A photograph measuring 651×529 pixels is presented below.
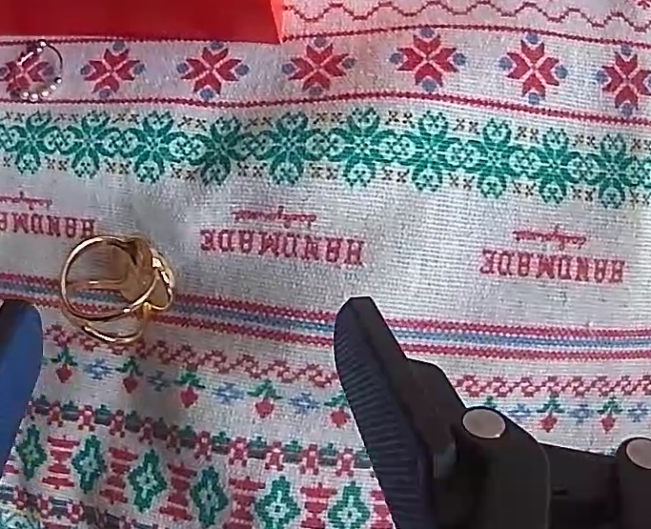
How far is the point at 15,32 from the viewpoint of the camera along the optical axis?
5.83 inches

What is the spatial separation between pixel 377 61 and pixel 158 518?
0.132 m

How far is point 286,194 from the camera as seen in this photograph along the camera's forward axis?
142 millimetres

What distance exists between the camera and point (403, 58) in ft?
0.464

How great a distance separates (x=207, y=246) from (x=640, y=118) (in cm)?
12.2

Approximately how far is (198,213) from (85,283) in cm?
3.7

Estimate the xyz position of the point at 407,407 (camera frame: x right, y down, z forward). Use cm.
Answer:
(1.3, 2.2, 8.8)

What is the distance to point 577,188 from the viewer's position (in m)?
0.144

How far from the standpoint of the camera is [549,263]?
0.144 m

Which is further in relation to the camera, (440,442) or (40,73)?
(40,73)

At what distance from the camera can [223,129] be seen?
0.474 ft

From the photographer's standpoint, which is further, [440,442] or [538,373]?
[538,373]

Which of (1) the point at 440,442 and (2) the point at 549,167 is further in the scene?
(2) the point at 549,167

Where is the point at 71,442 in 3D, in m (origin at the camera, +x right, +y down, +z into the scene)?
(-0.068, 0.052, 0.148)

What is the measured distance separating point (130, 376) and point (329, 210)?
0.223 feet

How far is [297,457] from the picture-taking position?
14.4 centimetres

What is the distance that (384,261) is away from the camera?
0.467ft

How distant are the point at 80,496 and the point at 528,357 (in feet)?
0.410

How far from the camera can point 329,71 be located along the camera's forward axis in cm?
14.5

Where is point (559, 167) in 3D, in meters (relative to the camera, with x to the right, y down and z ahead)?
(0.062, -0.023, 0.144)

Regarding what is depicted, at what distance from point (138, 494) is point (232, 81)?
4.50 inches
